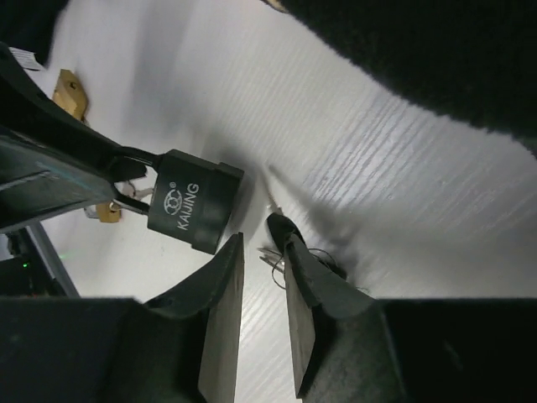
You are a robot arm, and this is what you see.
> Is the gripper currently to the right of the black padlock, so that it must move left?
yes
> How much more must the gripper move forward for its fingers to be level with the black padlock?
roughly 4.7 cm
